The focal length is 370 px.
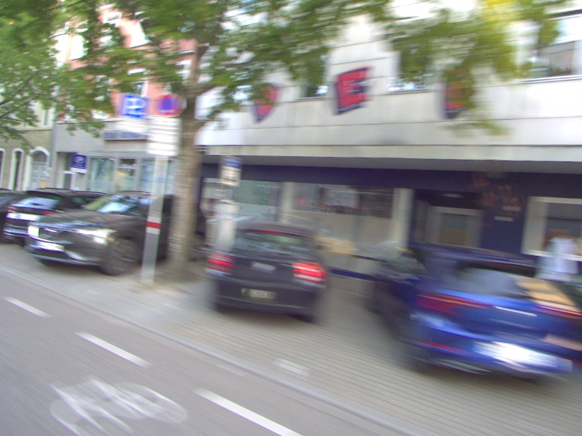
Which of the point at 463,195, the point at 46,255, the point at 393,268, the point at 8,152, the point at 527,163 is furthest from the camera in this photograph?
the point at 8,152

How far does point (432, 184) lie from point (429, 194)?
3.47 ft

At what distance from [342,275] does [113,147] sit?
12.5 meters

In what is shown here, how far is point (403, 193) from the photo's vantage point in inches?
399

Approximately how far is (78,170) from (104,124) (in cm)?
426

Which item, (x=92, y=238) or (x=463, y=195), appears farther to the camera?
(x=463, y=195)

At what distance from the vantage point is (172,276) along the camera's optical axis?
24.5 feet

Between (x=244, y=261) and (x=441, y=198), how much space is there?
7.93 meters

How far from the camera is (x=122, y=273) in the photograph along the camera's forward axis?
24.3ft

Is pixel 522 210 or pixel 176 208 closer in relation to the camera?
pixel 176 208

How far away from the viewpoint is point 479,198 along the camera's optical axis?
400 inches

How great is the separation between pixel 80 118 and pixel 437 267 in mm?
15596

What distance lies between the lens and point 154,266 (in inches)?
369

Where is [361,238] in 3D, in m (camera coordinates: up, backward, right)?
(-0.56, -10.61, 2.02)

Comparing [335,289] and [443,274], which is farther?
[335,289]

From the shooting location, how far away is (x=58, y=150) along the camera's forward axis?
2001cm

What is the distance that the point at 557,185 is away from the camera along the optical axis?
8155mm

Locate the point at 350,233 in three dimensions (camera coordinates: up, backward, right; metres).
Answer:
(-0.43, -10.81, 1.73)

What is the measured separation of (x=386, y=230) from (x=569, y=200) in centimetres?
412

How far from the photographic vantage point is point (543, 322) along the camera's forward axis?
149 inches

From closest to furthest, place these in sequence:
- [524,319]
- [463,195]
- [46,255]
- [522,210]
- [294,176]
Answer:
[524,319]
[46,255]
[522,210]
[463,195]
[294,176]

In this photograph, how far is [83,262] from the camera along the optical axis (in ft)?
22.9

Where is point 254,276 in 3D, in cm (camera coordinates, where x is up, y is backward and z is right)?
(-78, -518, -50)
